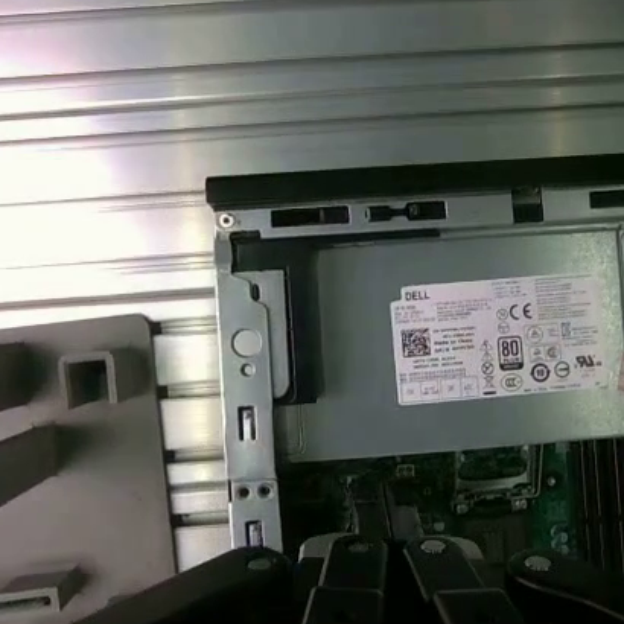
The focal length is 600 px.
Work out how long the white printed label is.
75 millimeters

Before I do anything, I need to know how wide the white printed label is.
42 millimeters

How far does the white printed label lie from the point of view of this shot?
218 millimeters

